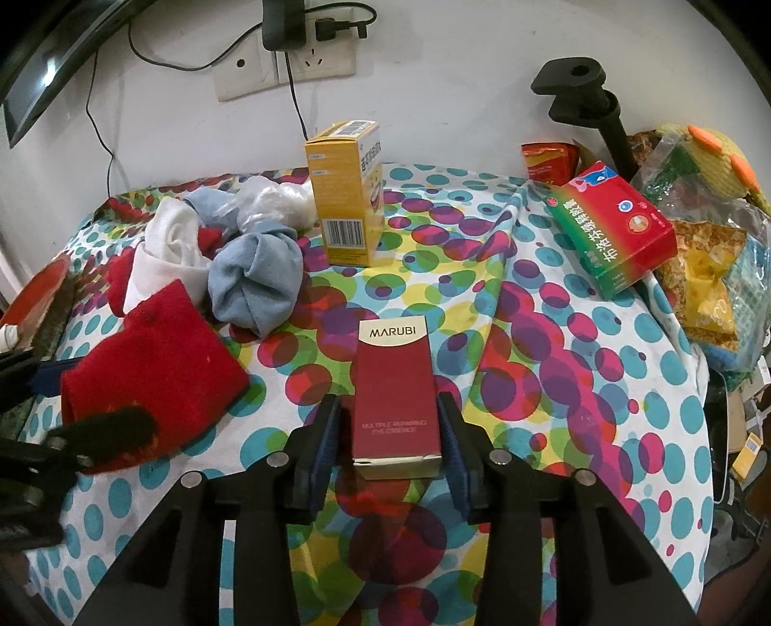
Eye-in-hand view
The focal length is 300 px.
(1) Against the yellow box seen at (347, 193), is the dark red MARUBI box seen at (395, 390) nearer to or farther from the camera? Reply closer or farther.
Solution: closer
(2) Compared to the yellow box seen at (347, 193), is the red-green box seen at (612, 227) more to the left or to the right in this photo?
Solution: right
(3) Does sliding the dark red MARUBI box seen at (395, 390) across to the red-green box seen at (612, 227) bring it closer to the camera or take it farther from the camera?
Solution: farther
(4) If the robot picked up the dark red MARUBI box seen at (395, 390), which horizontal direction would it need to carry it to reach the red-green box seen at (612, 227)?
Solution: right
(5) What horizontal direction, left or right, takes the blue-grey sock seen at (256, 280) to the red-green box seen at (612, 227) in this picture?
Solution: right
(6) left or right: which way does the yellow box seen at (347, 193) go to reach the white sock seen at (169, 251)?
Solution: left
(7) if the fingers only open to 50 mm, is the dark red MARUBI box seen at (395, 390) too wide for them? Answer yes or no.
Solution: no
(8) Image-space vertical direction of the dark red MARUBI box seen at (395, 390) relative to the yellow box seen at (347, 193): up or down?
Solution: down
